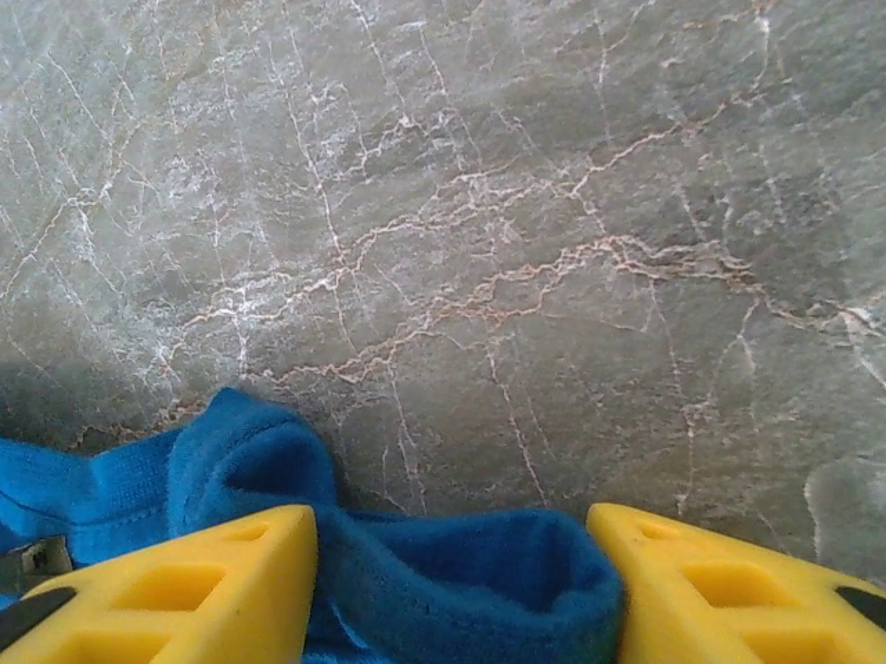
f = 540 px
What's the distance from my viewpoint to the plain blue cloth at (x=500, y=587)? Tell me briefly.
Approximately 8.7 centimeters.
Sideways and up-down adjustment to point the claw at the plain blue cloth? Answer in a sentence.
Slide 0.8 centimeters to the right and 0.3 centimeters down.
